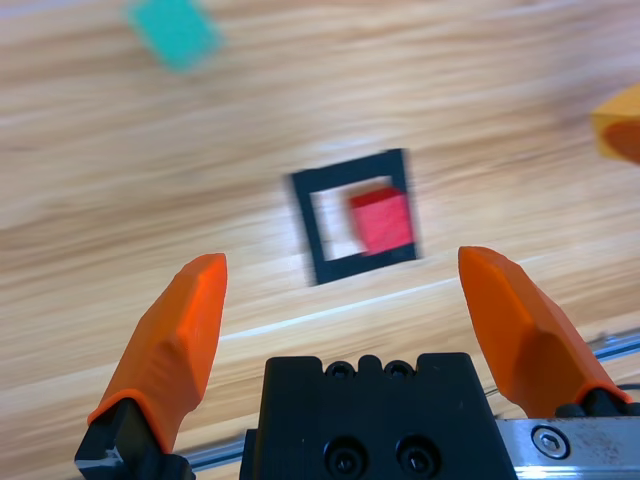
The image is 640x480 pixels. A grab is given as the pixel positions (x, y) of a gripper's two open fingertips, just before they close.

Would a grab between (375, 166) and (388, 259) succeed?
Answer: Yes

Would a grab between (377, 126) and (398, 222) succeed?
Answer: No

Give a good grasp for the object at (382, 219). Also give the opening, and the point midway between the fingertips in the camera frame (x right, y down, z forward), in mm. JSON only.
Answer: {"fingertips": [[340, 226], [410, 206]], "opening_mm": 61, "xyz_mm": [47, -22, 331]}

